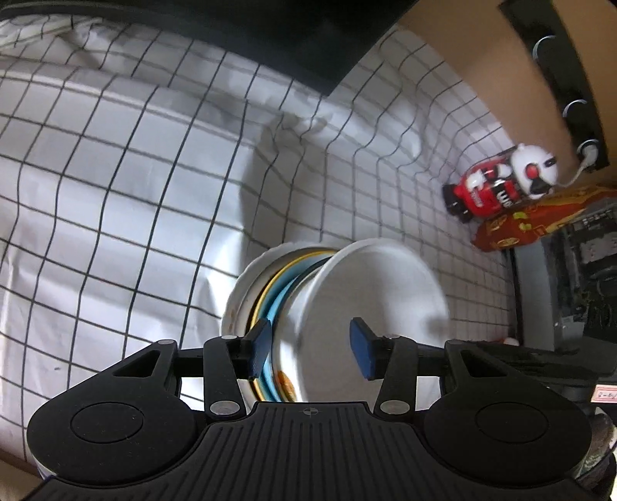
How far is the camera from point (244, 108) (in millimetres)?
278

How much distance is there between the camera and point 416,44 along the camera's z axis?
0.315 meters

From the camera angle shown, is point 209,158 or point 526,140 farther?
point 526,140

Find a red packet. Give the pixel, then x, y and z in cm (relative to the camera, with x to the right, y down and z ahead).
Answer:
(540, 219), at (42.7, -6.3, 41.0)

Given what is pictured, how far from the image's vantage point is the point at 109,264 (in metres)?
0.199

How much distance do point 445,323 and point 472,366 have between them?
111mm

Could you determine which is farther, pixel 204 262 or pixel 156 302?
pixel 204 262

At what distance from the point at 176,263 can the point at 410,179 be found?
404 millimetres

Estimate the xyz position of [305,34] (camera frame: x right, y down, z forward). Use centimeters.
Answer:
(-0.5, -19.8, 20.5)

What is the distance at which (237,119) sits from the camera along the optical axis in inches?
10.19

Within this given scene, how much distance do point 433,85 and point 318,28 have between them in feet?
0.913

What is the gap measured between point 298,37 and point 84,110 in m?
0.206

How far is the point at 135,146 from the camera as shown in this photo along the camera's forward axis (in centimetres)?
20.0

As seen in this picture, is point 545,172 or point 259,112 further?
point 545,172

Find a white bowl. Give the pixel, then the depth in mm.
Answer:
(366,293), 186 mm

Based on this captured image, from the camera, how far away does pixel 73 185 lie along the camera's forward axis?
0.170 metres

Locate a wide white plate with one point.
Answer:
(240, 293)

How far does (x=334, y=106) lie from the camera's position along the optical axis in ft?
1.163

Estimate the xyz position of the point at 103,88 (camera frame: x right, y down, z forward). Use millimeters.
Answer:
(-188, -149, 177)

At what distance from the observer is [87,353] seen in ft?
0.566
